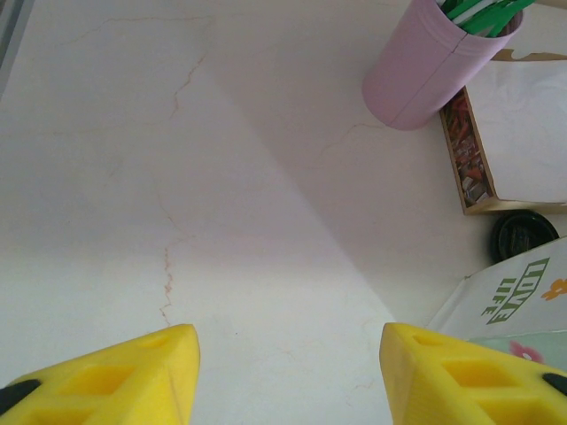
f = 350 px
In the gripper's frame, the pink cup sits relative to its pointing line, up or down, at 0.061 m up.
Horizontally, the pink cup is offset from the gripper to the right.
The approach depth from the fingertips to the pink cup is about 0.313 m.
